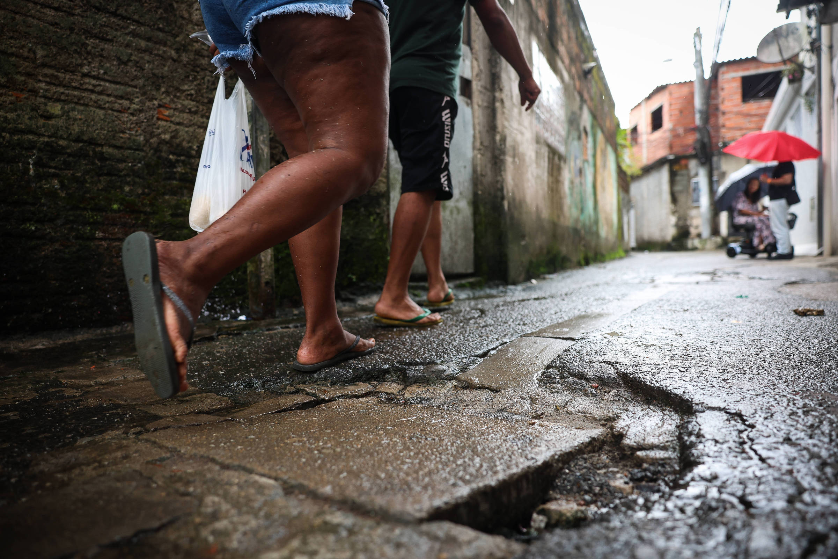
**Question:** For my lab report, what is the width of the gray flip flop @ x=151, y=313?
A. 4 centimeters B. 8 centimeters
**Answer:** B. 8 centimeters

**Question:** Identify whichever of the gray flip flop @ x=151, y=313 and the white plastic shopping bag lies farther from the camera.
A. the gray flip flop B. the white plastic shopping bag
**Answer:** B. the white plastic shopping bag

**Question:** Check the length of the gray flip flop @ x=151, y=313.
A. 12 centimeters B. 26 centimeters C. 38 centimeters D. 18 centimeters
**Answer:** B. 26 centimeters

